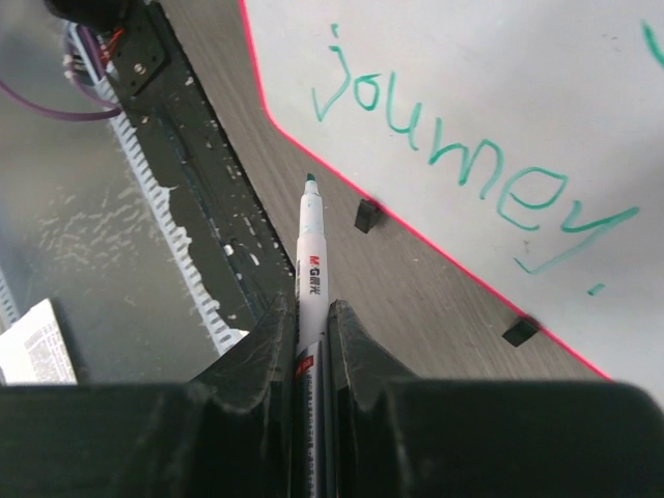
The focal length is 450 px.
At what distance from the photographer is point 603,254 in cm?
22.1

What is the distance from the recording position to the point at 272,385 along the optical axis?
78 millimetres

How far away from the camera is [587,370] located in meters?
0.316

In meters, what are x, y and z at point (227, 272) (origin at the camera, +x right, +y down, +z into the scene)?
(-0.107, 0.024, 0.460)

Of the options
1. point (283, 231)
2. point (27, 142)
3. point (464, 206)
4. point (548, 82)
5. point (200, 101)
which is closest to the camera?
point (548, 82)

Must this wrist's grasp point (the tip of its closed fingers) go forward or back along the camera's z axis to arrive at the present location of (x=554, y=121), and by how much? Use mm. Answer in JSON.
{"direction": "forward", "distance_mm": 42}

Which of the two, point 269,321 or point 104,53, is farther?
point 104,53

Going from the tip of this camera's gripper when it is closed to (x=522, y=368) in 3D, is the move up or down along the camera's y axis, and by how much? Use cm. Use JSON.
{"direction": "down", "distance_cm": 7.0}

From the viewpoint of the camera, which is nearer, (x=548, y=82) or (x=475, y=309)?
(x=548, y=82)

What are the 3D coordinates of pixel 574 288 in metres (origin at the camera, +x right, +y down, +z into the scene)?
(0.136, 0.023, 0.254)

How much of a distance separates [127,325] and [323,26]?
0.436 metres

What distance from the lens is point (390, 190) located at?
324 millimetres

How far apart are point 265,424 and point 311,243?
0.299 feet

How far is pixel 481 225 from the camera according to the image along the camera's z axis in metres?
0.276

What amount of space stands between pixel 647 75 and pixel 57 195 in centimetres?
63.8

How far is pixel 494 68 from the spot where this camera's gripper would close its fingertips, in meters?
0.131

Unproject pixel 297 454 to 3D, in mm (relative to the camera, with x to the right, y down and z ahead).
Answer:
(-8, 45, 96)

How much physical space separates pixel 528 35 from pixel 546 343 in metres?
0.231

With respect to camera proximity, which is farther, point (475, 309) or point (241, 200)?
point (241, 200)

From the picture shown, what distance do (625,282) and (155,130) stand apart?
455mm

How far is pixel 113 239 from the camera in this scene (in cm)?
53.9

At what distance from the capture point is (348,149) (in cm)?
32.8

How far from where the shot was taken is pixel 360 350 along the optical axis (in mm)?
97

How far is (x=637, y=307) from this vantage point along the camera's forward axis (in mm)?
229

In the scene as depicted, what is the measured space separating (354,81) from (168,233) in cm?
30.9

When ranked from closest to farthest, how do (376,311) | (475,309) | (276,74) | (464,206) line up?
(464,206) < (276,74) < (475,309) < (376,311)

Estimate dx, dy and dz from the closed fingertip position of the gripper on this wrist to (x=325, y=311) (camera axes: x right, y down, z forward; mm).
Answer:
(4, -2, -18)
